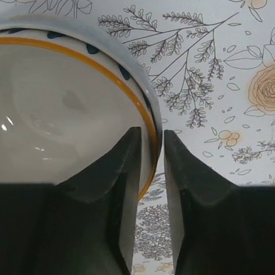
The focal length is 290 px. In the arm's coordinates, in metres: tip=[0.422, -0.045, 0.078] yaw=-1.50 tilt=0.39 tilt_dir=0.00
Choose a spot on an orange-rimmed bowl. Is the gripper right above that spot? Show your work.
Orange-rimmed bowl: pixel (26, 112)
Where the gripper would land: (151, 135)
Offset right in the picture ≈ -0.077 m
Offset up in the picture ≈ -0.005 m, after correcting for the viewing angle (in raw pixels, the point is above the landing spot)
Picture right, in the arm's axes = (cos(yaw), sin(yaw)) = (cos(-1.50), sin(-1.50)) = (0.071, -0.997)
Picture up, in the arm's axes = (-sin(yaw), cos(yaw)) = (0.997, 0.071)
Move = offset right × picture right + offset up × picture up = -0.077 × (0.071, -0.997) + (-0.005) × (0.997, 0.071) = (-0.010, 0.076) m
Target = tip + move = (0.422, -0.045) + (-0.010, 0.076) = (0.412, 0.031) m
Length of the move = √((-0.010)² + 0.076²) = 0.077 m
Lined up (within 0.02 m)? 0.077 ≥ 0.02, so no
